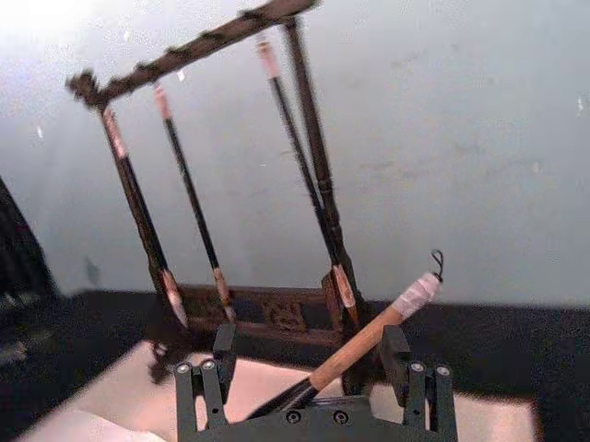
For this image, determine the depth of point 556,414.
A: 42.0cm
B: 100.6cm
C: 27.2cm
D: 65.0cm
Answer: C
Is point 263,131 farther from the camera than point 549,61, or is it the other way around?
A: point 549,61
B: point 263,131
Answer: B
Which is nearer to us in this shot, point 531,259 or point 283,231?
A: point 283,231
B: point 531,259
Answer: B
